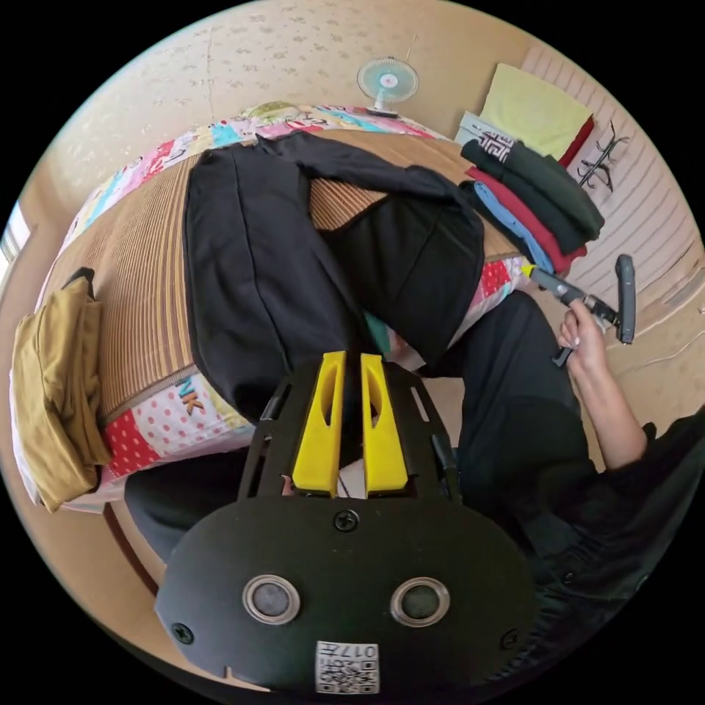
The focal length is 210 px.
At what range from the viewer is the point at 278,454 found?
0.067 m

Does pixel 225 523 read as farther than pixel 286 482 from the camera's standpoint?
No

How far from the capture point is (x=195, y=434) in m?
0.237

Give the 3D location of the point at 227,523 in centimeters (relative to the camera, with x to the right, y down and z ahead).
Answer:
(-3.6, 4.7, 4.1)

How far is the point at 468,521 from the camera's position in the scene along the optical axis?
43 millimetres

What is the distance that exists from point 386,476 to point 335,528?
0.99 inches

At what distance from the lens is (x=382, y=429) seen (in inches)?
3.09

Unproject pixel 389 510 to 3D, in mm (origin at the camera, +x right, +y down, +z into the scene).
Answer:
(10, 41, 48)

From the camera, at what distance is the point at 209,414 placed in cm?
23.8

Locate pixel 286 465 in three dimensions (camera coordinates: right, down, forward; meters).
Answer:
(-0.023, 0.037, 0.064)

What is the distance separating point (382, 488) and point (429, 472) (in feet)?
0.058

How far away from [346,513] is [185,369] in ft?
0.967

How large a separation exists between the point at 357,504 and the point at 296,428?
0.126ft

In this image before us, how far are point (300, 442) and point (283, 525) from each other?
3.2cm

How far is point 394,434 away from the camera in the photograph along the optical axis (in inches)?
3.02

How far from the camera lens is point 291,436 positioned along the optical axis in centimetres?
7.4

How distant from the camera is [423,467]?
65mm

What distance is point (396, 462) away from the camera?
67 millimetres
